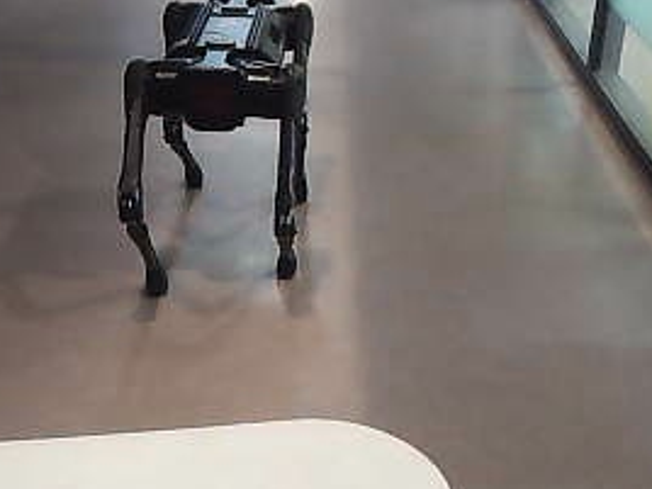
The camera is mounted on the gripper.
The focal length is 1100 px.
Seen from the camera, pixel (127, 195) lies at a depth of one hundred ninety-eight centimetres.
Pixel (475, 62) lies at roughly three hundred sixty-nine centimetres from the camera.
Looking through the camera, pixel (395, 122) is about three hundred fourteen centimetres away.
